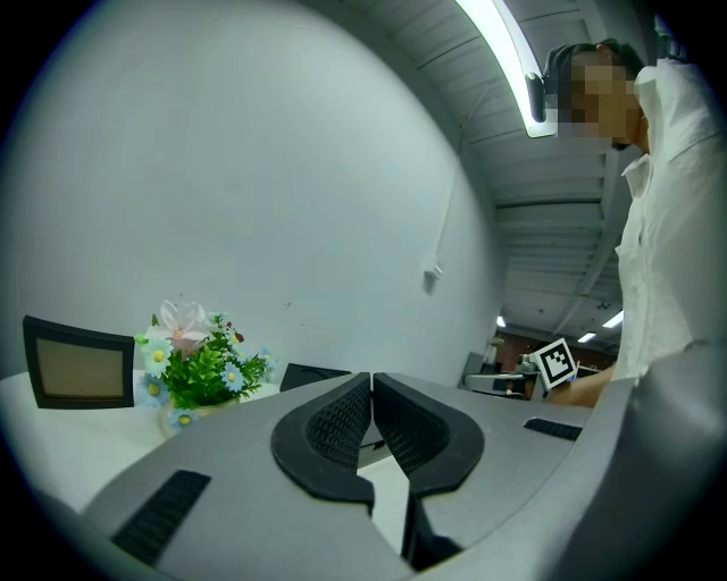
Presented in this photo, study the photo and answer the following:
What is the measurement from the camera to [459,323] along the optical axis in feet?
3.525

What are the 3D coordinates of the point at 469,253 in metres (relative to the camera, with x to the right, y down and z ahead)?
(0.711, -0.249, 1.051)

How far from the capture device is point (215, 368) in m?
0.144

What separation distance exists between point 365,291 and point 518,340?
5.716 metres

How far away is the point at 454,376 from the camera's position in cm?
119.0

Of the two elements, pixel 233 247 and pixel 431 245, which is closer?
pixel 233 247

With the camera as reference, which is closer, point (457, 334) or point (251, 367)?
point (251, 367)

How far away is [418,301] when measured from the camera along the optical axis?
0.745 meters

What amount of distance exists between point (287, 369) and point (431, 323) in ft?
2.295

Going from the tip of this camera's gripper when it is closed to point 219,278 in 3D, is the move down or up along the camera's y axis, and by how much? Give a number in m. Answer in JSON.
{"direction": "up", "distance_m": 0.079}

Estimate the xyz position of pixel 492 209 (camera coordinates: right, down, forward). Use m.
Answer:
(1.262, -0.803, 1.383)

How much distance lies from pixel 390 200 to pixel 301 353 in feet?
1.927

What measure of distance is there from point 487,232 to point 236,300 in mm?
1762

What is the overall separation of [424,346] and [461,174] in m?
1.109

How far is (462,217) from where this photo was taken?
0.950m

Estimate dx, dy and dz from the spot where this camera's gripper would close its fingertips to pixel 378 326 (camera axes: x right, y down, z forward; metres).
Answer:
(0.042, 0.079, 0.506)

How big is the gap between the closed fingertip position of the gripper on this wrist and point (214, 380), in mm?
201

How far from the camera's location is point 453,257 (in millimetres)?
907

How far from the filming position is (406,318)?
705 millimetres

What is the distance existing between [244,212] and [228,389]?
36.0cm

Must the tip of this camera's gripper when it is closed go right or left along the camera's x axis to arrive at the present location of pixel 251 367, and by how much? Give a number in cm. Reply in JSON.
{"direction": "left", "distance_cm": 16.4}

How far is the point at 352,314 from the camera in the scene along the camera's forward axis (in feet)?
1.770

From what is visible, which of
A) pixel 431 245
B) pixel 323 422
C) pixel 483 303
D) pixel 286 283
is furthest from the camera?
pixel 483 303

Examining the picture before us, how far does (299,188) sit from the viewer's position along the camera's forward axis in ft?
1.281

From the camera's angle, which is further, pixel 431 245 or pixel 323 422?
pixel 431 245

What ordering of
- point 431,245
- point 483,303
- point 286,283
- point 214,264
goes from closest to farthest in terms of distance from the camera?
point 214,264 < point 286,283 < point 431,245 < point 483,303

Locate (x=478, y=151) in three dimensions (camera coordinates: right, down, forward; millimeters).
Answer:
(957, -1171, 1052)
